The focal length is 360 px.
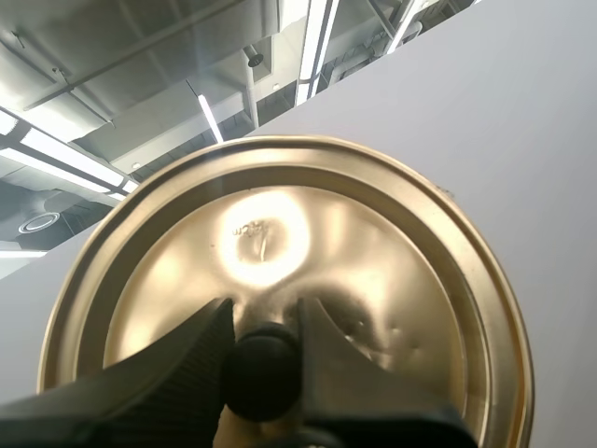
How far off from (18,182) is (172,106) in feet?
3.056

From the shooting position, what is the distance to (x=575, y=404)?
451 millimetres

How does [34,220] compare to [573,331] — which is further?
[34,220]

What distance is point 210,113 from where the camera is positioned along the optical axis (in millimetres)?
2249

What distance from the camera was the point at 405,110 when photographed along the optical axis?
0.465 meters

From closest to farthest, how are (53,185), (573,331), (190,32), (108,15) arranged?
(573,331) < (108,15) < (190,32) < (53,185)

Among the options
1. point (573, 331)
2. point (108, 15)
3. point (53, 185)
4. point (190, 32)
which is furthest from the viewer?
point (53, 185)

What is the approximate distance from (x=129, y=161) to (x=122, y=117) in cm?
49.8

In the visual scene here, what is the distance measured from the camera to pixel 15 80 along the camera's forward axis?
1.414m

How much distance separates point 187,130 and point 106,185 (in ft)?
1.951

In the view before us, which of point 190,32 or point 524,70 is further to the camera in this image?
point 190,32

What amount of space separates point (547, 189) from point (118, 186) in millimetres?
2227

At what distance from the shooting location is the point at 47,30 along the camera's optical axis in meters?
1.278

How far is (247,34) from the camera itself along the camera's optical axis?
176.4 centimetres

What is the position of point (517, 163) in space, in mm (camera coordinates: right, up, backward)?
(279, 76, -472)

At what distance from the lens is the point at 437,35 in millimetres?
485

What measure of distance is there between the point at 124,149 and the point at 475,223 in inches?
87.84

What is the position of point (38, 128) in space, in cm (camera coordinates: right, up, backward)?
(-107.5, 37.7, -145.0)

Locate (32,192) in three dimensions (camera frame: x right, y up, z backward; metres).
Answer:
(-1.625, 0.171, -2.140)

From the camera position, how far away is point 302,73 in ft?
6.920

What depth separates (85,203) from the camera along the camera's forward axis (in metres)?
2.307

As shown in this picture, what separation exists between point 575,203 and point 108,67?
5.712 feet
